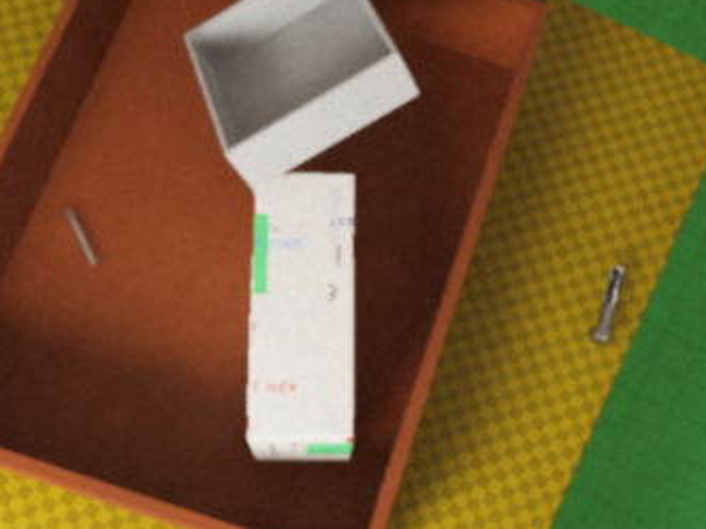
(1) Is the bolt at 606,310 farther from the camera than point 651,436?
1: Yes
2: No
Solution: 2
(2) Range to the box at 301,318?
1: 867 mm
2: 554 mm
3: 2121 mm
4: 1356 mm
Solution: 2
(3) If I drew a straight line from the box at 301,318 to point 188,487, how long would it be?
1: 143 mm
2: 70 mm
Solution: 1
